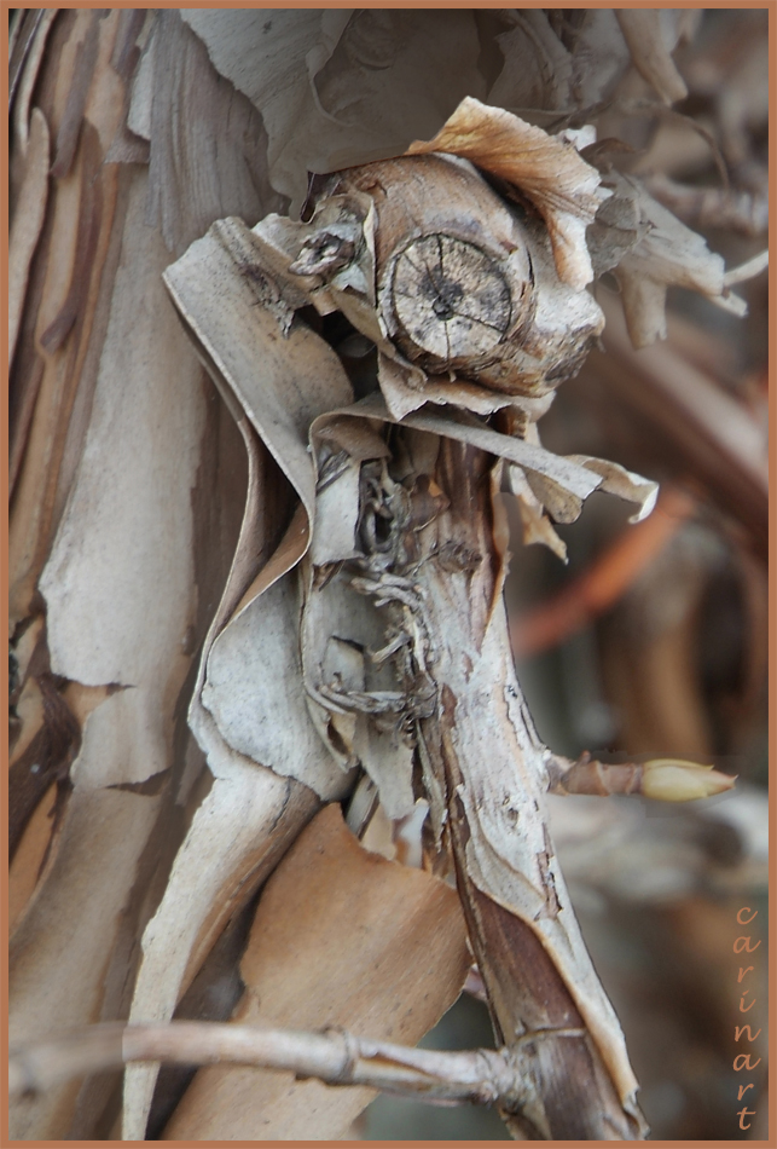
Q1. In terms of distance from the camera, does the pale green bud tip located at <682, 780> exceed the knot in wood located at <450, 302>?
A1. yes

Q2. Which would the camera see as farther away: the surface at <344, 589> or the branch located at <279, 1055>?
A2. the surface at <344, 589>

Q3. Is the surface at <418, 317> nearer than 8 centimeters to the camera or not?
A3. no

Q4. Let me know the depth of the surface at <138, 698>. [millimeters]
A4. 142 millimeters

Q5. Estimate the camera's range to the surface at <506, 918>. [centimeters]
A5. 12.2 centimeters

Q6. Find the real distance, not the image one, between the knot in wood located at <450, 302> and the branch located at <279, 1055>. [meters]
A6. 0.077 meters

